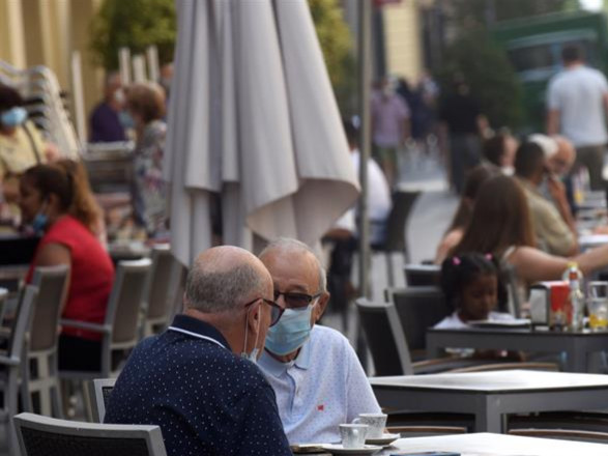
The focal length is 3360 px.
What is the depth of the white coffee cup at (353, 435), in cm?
849.2
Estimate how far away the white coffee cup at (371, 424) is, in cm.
886.8
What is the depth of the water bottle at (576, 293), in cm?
1444.6
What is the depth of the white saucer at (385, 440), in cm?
873.5
